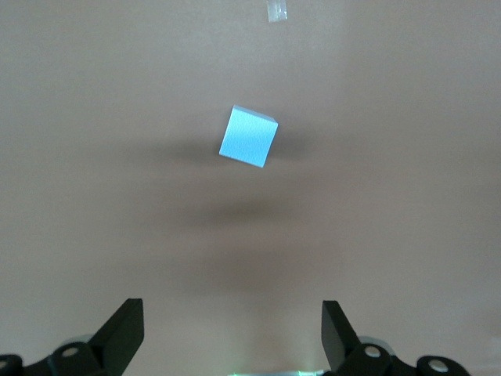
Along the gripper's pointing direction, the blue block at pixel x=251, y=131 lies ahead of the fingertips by 9 inches.
